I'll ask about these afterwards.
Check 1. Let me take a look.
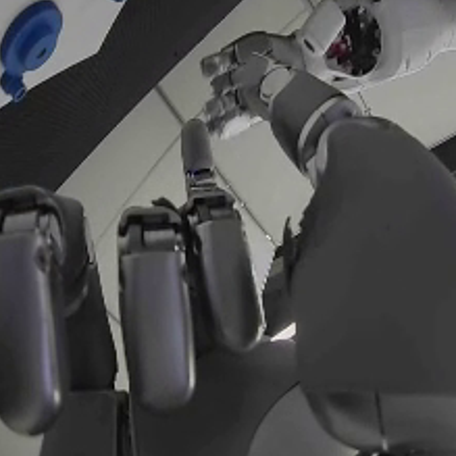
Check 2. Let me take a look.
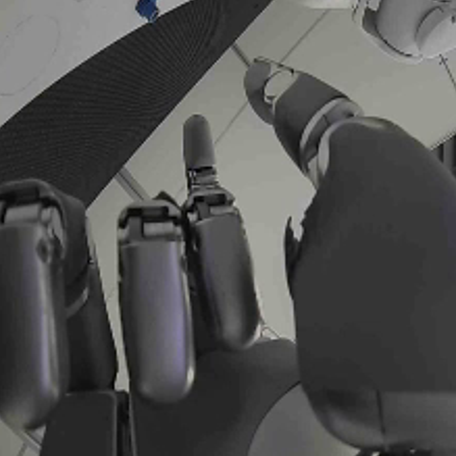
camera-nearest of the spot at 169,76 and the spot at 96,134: The spot at 96,134
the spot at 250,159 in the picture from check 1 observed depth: 147.4 cm
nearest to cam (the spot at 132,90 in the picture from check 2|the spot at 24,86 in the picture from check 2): The spot at 24,86 in the picture from check 2
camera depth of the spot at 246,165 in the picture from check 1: 150.6 cm
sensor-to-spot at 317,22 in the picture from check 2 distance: 130.4 cm
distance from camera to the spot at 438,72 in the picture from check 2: 107.1 cm
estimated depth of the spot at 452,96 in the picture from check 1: 113.8 cm
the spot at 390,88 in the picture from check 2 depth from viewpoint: 123.4 cm
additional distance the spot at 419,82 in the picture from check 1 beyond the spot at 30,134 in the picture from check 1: 80.3 cm
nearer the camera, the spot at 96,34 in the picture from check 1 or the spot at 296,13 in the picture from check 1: The spot at 96,34 in the picture from check 1
